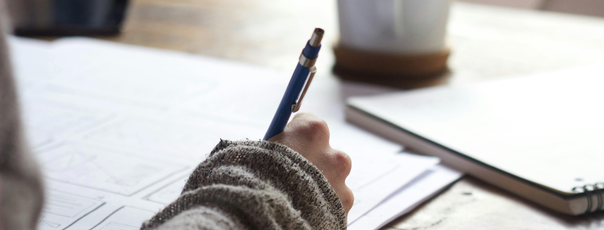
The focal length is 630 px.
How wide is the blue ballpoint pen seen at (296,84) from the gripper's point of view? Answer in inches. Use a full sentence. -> A gripper closing on the blue ballpoint pen seen at (296,84) needs an opening of about 0.5in.
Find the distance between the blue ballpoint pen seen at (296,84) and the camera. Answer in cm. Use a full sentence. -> Relative to the camera, the blue ballpoint pen seen at (296,84) sits at a depth of 42.0cm.
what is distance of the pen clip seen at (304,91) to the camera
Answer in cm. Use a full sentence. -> The camera sees the pen clip seen at (304,91) at a depth of 42.6cm.
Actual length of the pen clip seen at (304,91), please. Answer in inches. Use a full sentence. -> The overall length of the pen clip seen at (304,91) works out to 1.3in.
